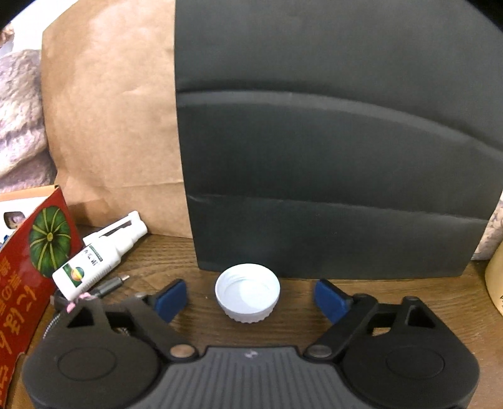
The true width of the white ribbed plastic cap at (247, 290) is 42 mm.
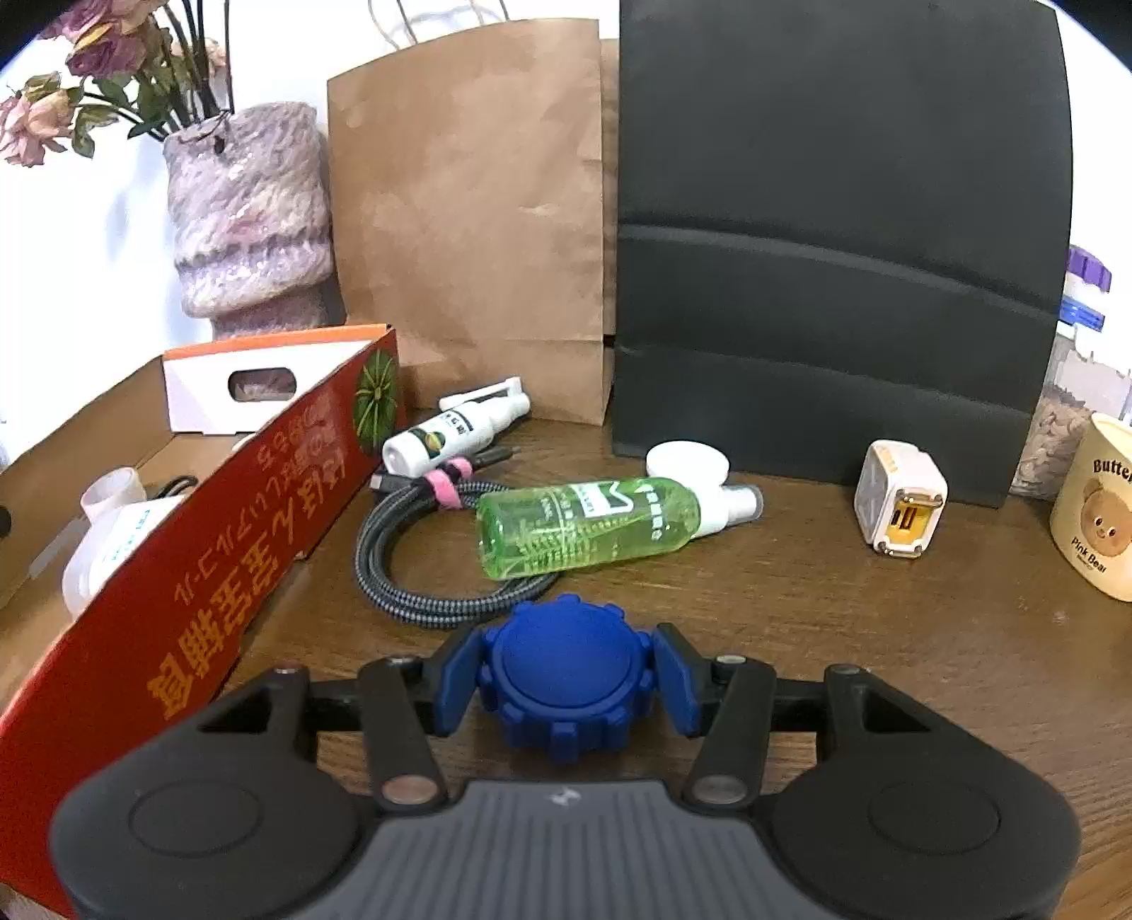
The true width of the green bottle at (532, 531) is 31 mm.
